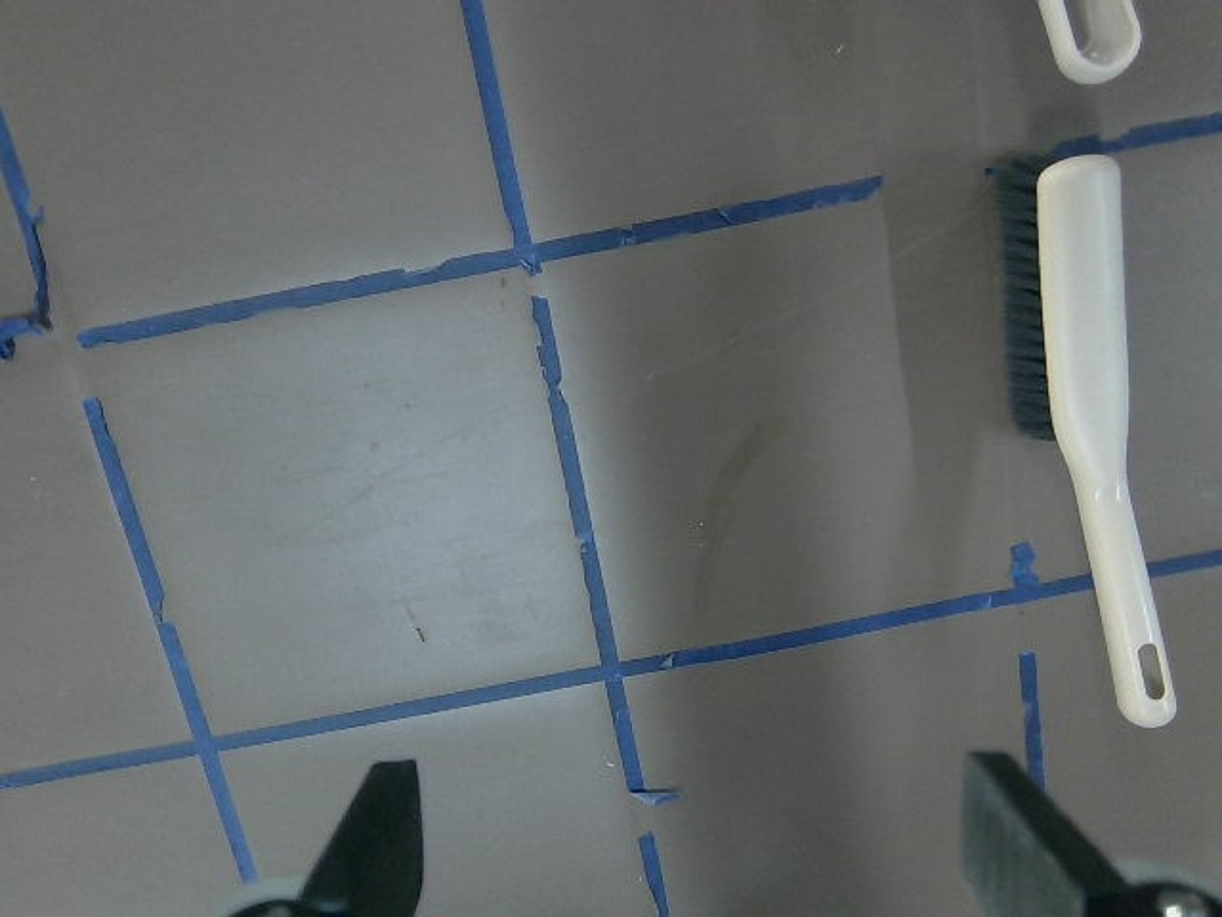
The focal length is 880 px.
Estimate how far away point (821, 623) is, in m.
0.512
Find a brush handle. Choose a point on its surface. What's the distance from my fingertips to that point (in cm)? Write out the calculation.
Where the fingertips would meet: pixel (684, 778), depth: about 16.0 cm
Brush handle: pixel (1079, 190), depth: about 40.9 cm
Forward = object depth - fingertip depth = 40.9 - 16.0 = 24.9 cm
Right of the fingertips: about 20.2 cm
Down from the fingertips: about -18.2 cm
Total distance = sqrt(forward^2 + right^2 + down^2) = sqrt(24.9^2 + 20.2^2 + (-18.2)^2) = 36.9 cm
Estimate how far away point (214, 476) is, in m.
0.479
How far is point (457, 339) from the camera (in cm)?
46.5
